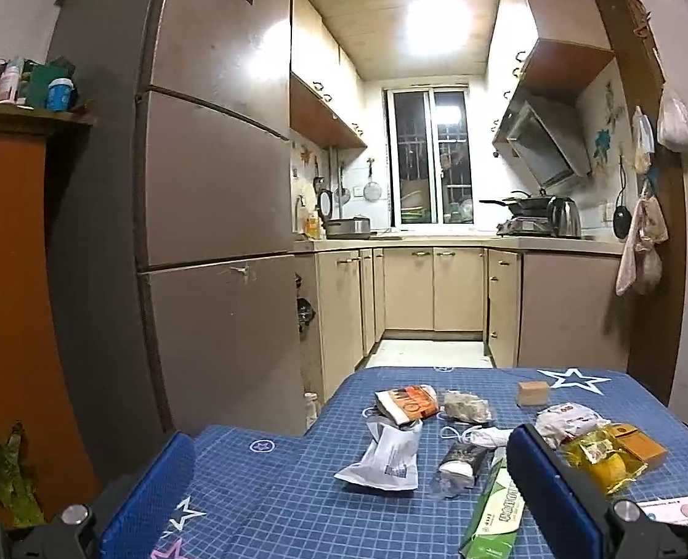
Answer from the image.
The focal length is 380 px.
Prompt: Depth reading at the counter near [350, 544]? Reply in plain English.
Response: The camera is 28.4 cm from the counter near [350, 544].

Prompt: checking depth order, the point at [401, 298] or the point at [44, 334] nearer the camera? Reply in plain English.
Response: The closer one is the point at [44, 334].

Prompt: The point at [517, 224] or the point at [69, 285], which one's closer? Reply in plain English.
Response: The point at [69, 285] is nearer the lens.

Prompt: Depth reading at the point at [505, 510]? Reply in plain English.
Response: 27.9 cm or so.

